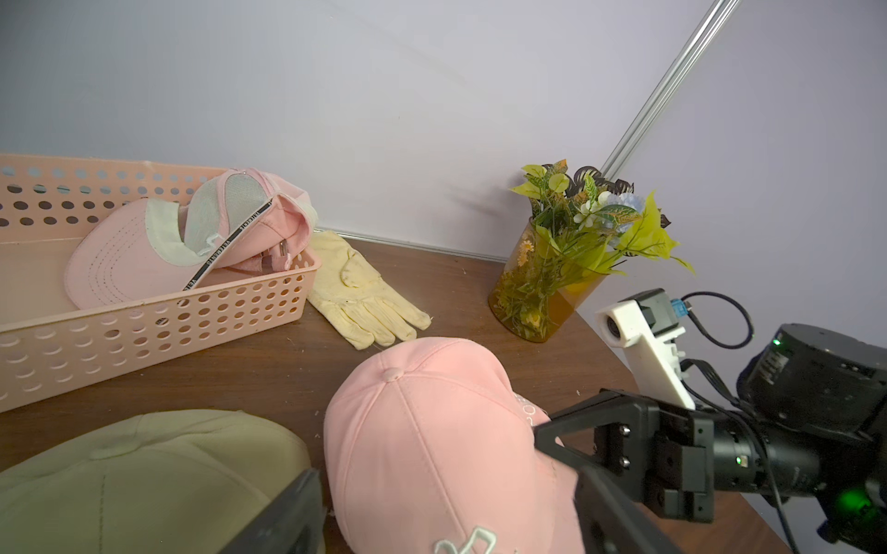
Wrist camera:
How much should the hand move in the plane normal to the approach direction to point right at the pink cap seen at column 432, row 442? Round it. left: 0.01 m; down: 0.05 m
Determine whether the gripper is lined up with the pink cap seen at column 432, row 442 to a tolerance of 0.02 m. nope
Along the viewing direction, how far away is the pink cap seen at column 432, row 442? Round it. ~0.17 m
